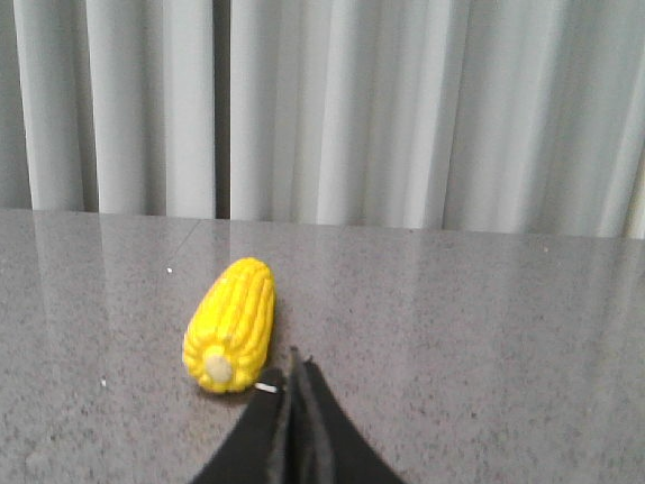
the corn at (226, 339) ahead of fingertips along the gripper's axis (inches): 7.0
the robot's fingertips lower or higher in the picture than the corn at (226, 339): lower
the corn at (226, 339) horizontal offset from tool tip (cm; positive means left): 3.6
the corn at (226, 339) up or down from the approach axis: down
